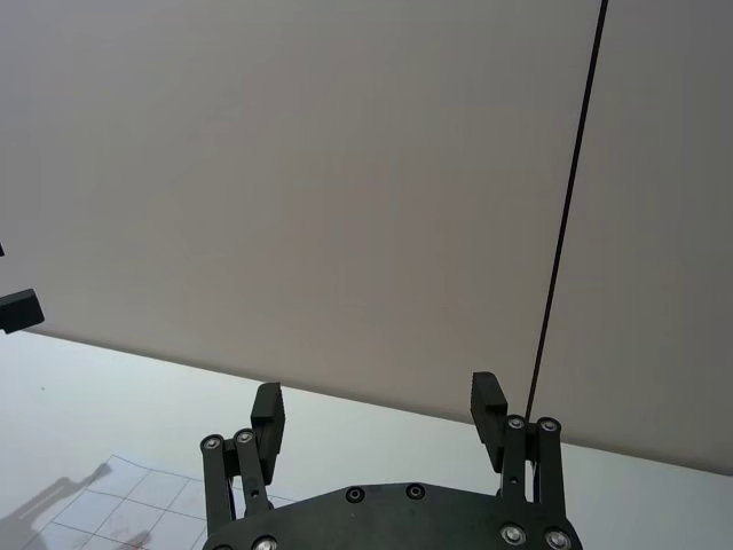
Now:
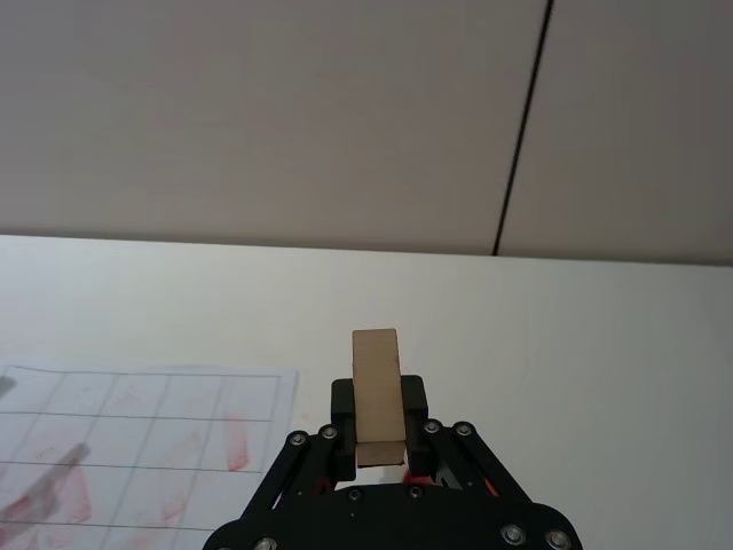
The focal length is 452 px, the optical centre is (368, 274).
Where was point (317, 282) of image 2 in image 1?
[365, 432]
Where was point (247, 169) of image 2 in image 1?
[326, 331]
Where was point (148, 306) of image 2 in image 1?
[225, 427]
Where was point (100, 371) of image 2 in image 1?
[176, 473]
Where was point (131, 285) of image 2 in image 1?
[215, 408]
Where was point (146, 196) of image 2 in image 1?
[244, 340]
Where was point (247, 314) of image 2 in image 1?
[302, 449]
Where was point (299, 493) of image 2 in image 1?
on the gripper
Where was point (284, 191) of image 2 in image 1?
[351, 353]
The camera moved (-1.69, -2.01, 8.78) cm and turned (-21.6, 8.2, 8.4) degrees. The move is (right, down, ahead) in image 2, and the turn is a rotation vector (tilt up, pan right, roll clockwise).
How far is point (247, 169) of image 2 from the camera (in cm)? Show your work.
In image 1: (326, 331)
Lens distortion: small
Without the rotation = (326, 331) rotated by (21.6, -8.2, -8.4) degrees = (254, 168)
Disparity in x = 254 - 247 = 7 px, too small to triangulate
Depth by eye ≈ 39.8 cm
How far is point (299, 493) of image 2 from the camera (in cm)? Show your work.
In image 1: it moves with the camera, so can't triangulate
Depth by eye ≈ 12.1 cm
